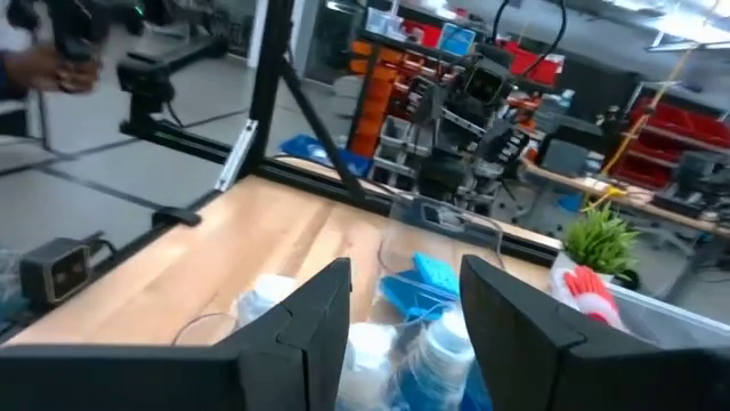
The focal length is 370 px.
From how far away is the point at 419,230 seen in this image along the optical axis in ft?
2.370

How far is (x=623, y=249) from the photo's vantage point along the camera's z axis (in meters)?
0.580

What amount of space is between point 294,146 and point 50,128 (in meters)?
1.676

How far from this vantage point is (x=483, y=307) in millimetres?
87

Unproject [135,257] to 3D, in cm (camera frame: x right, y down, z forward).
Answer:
(-27.1, 5.9, 42.6)

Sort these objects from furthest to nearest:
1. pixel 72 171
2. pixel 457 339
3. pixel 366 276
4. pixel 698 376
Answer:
pixel 72 171 > pixel 366 276 > pixel 457 339 > pixel 698 376

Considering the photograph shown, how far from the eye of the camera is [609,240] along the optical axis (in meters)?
0.580

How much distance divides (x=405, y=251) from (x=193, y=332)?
1.197 feet

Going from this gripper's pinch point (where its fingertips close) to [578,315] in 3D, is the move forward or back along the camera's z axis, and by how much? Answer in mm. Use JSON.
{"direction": "back", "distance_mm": 41}

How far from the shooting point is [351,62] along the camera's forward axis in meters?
2.552

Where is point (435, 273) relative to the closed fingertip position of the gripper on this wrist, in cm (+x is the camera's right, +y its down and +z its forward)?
(9.0, 7.8, 42.6)

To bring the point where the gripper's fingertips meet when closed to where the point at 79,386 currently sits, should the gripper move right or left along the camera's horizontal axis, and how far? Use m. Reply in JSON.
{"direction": "left", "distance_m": 0.039}

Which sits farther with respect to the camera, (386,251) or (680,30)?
(680,30)

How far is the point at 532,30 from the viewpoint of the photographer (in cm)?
421.8

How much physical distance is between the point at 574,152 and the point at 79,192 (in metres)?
2.713

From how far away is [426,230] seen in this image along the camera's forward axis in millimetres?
726

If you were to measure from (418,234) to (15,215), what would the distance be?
6.278 ft

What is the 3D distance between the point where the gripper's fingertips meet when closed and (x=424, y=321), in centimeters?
27.9

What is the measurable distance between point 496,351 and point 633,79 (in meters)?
5.065

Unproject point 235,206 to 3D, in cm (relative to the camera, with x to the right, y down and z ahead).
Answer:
(-21.6, -0.2, 60.5)

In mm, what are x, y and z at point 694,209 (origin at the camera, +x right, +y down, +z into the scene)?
(1916, 12, 2117)

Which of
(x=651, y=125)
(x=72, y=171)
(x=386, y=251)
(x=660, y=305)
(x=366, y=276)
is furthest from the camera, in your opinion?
(x=651, y=125)

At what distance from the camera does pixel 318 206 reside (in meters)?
0.695

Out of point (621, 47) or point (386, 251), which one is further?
point (621, 47)

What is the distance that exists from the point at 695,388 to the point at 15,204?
2.339 m

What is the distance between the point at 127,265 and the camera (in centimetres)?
41.0

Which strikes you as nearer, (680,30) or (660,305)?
(660,305)
